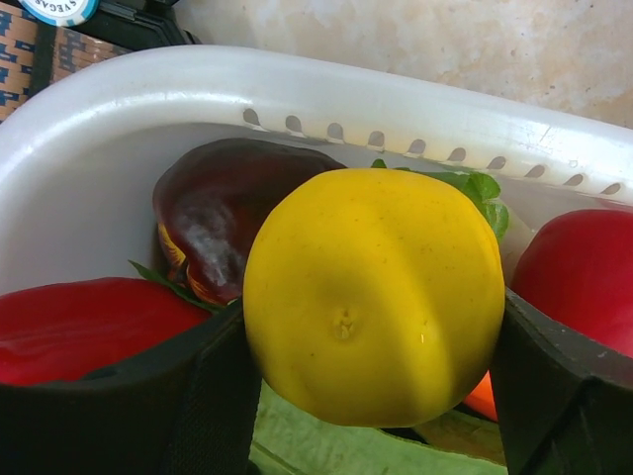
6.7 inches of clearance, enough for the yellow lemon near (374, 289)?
yes
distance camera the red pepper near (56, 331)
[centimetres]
approx. 12.2 centimetres
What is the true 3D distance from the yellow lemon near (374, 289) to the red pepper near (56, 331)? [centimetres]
approx. 9.5 centimetres
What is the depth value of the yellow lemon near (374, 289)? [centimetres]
approx. 10.1 centimetres
